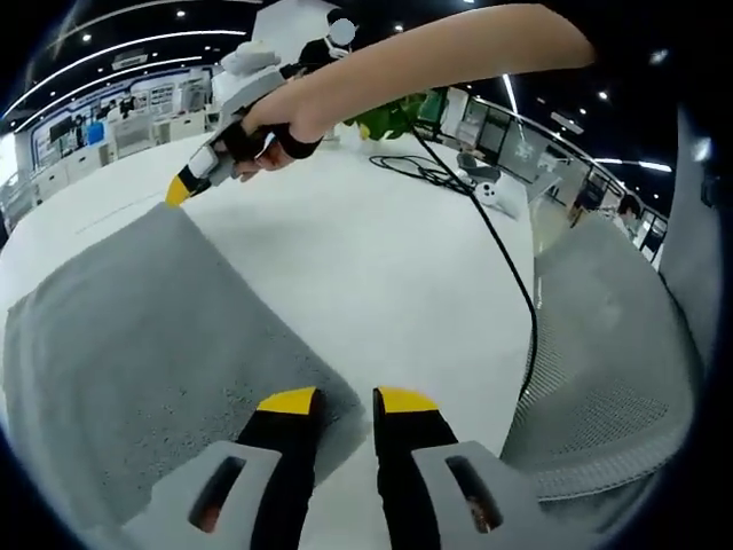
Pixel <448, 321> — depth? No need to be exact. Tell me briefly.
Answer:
The estimated depth of pixel <448, 321> from the camera is 0.21m.
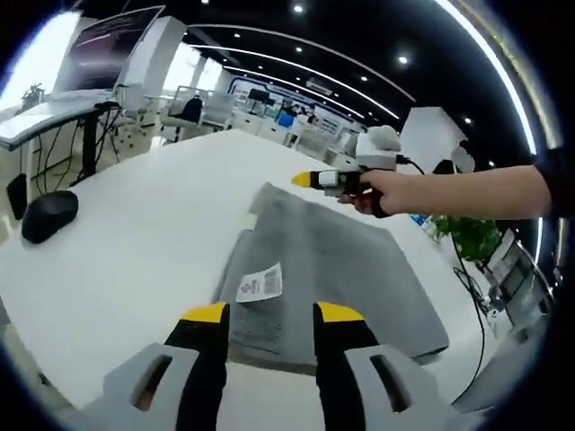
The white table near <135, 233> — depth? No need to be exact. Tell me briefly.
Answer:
The estimated depth of the white table near <135, 233> from the camera is 0.17m.
